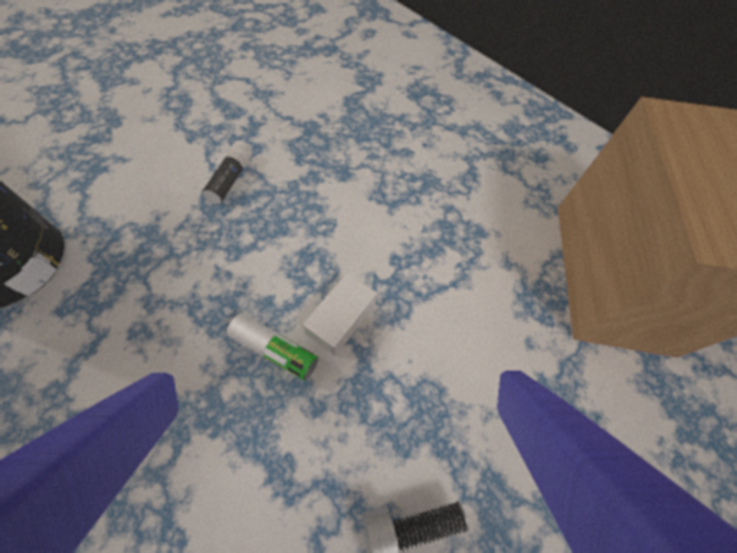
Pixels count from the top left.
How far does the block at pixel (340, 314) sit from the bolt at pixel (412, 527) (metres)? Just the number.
0.101

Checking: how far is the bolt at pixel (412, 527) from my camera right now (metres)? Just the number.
0.147

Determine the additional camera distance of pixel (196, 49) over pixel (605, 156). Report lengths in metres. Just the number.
0.131

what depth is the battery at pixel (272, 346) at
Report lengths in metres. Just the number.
0.184

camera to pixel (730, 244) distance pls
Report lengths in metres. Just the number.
0.137

